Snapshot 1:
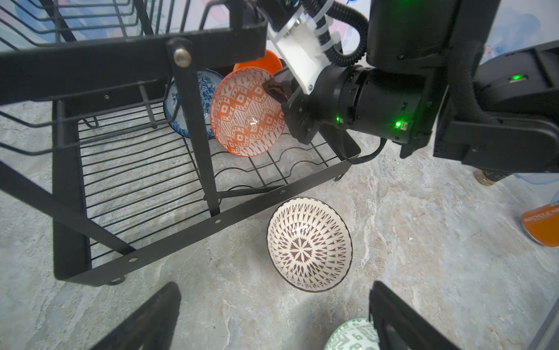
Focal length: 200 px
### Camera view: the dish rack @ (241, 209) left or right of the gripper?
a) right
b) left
b

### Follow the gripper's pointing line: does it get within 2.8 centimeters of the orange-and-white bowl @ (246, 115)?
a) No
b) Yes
a

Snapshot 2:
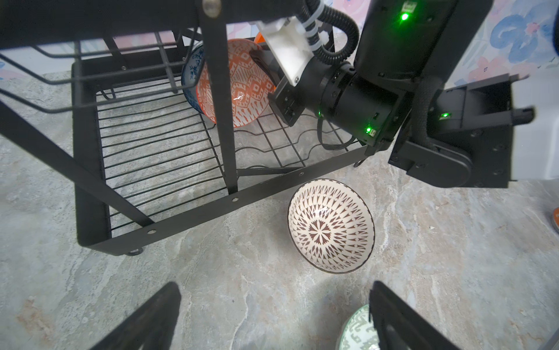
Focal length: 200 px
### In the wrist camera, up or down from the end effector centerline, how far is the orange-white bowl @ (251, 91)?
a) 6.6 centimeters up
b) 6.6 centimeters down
a

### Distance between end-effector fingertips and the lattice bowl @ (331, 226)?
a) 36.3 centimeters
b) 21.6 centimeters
b

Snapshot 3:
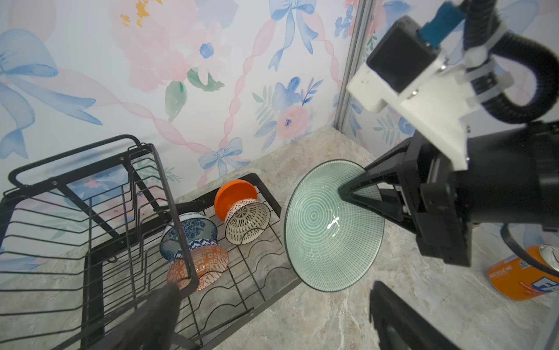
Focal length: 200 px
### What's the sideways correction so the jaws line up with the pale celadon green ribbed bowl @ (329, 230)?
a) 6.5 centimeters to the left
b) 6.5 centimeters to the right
b

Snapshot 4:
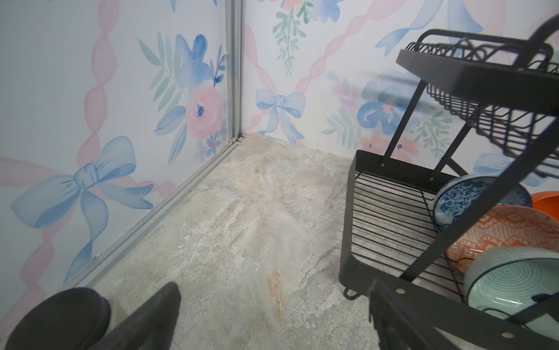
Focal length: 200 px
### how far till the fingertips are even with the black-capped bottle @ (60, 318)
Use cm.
1.0 centimeters

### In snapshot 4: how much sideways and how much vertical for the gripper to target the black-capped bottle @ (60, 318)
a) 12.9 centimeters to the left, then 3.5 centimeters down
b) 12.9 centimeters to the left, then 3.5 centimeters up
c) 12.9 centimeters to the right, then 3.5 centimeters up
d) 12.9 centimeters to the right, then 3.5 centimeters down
a

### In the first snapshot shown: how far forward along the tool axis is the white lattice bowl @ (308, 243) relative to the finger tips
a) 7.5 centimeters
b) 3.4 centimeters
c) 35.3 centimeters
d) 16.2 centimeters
d

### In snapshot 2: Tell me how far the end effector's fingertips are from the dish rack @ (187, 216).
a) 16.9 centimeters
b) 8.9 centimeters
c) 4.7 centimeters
a

